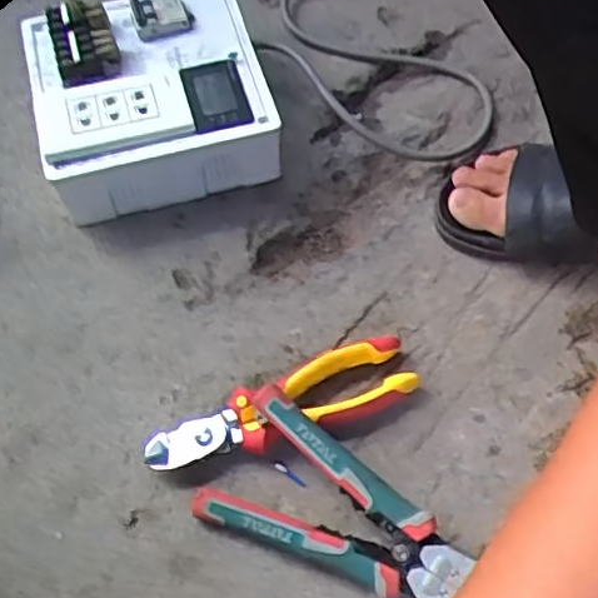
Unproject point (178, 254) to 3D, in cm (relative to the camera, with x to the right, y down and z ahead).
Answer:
(-10.4, -3.8, 64.6)

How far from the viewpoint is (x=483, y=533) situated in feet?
1.690

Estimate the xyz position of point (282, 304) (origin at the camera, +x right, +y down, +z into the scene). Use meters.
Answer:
(-0.014, 0.005, 0.615)

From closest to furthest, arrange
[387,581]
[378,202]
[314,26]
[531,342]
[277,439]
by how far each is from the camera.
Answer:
1. [387,581]
2. [277,439]
3. [531,342]
4. [378,202]
5. [314,26]

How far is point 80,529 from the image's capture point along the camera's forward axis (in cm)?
52.7

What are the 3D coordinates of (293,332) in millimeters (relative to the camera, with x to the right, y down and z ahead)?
(-4, 27, 600)

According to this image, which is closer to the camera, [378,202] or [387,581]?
[387,581]

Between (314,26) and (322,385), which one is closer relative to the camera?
(322,385)

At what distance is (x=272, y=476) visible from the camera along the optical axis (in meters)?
0.540

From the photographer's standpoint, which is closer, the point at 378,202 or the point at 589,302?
the point at 589,302

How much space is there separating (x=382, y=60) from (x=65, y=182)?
351mm

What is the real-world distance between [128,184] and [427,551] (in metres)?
0.379

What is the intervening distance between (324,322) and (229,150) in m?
0.166

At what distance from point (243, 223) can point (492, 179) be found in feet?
0.721

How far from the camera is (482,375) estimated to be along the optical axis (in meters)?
0.577

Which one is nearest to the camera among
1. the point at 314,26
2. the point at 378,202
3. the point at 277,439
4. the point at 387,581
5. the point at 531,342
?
the point at 387,581

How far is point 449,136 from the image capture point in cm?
70.5

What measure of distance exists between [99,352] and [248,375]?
0.122 m

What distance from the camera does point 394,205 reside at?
2.176ft

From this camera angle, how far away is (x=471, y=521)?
1.706 feet

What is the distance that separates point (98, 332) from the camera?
607 millimetres

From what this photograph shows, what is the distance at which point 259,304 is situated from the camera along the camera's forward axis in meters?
0.617

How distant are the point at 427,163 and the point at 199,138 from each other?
8.19 inches
